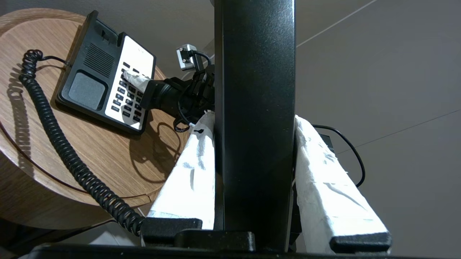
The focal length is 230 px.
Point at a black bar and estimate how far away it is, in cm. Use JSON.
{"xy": [255, 42], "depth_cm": 11.1}
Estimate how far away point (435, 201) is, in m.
0.793
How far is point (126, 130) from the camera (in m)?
0.448
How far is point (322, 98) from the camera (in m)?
1.013
